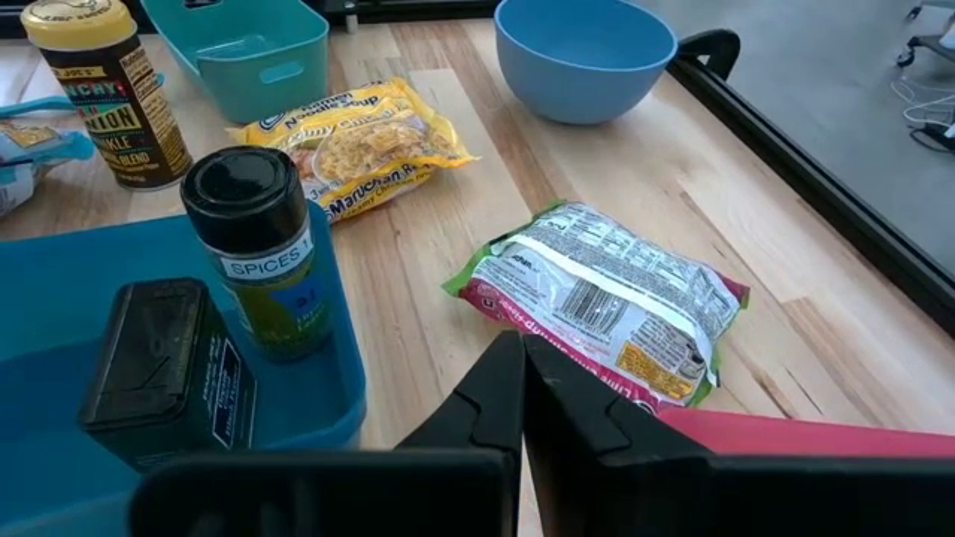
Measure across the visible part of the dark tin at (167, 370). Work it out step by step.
Physical size ≈ 6.1 cm
Edges: (86, 389), (240, 354)
Size in the image = √((240 - 86)² + (389 - 354)²) = 158 px
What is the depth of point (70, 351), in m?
0.25
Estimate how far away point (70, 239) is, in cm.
21.7
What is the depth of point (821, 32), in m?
2.89
